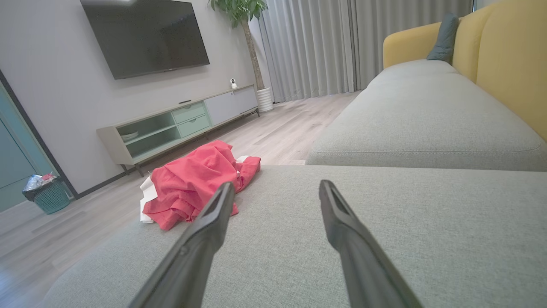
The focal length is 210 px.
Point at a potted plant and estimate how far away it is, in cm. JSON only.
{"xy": [242, 10], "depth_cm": 301.3}
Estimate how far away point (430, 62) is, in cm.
172.6
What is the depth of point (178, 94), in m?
2.569
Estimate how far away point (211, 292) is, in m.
0.231
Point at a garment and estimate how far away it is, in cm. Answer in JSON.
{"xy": [186, 181], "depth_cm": 33.9}
